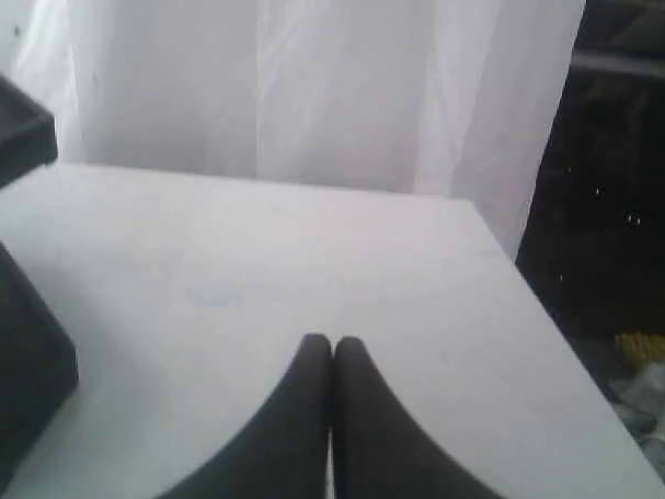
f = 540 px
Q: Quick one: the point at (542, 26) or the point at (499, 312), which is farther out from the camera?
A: the point at (542, 26)
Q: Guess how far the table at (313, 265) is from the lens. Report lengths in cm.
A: 51.1 cm
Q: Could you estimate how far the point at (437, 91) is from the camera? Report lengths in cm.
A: 67.3 cm
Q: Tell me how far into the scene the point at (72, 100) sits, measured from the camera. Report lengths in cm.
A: 66.1 cm
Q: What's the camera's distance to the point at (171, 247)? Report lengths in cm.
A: 52.4 cm
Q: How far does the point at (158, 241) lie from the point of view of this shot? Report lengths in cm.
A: 53.3 cm
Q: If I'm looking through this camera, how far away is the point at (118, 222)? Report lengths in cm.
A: 56.2 cm
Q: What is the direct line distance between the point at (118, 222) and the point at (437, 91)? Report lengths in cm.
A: 40.7 cm
